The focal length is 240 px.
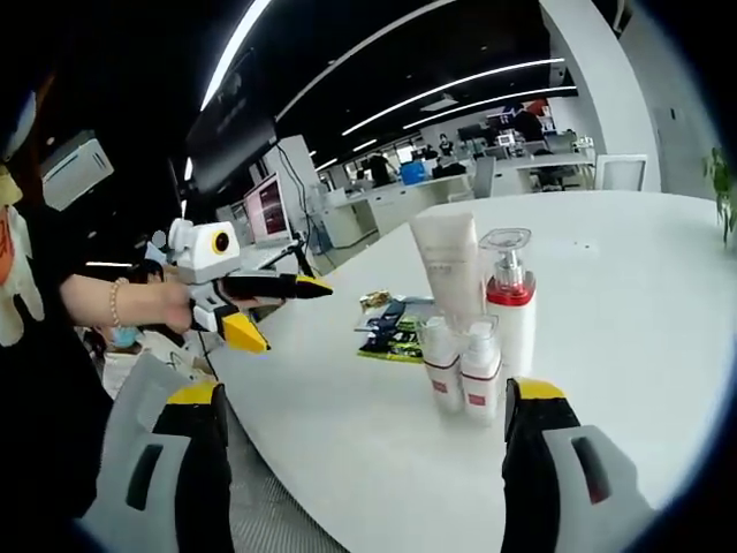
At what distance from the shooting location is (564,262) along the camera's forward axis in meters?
0.350

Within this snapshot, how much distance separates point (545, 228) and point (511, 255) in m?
0.522

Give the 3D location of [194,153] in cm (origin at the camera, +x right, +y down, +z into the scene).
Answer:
(-74.7, -53.9, 76.5)

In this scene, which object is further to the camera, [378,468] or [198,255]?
[198,255]

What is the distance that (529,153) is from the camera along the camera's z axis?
8.919 feet

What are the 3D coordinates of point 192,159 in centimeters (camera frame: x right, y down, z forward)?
(-76.5, -52.3, 78.6)

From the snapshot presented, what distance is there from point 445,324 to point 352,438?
168mm

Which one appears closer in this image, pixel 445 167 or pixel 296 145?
pixel 445 167

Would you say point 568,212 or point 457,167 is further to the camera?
point 457,167

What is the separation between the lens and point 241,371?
424 mm

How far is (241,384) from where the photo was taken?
1.257ft

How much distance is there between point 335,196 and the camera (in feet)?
12.476

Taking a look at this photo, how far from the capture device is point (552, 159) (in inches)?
70.89

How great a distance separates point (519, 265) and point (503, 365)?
0.317 ft

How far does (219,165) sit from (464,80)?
4981 mm

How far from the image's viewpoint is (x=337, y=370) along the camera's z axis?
1.142 ft

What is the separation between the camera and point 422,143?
5.007 m

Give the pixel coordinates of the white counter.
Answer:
(645,287)
